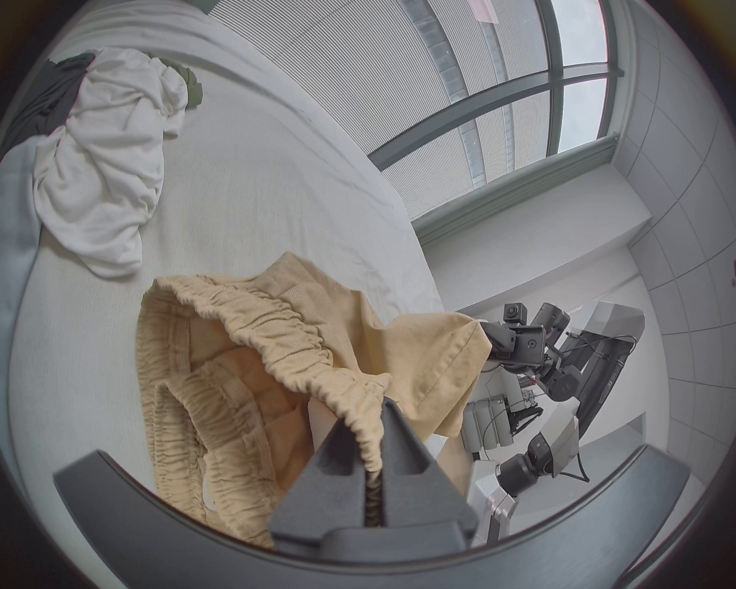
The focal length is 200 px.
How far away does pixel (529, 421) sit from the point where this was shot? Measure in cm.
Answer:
About 164.8 cm.
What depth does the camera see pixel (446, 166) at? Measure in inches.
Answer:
53.0 in or so.
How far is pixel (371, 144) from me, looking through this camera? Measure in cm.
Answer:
I'd estimate 118.5 cm.
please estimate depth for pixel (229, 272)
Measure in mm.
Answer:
About 167 mm from the camera.
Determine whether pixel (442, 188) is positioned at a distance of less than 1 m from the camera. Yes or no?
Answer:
No
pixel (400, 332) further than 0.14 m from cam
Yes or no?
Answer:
Yes
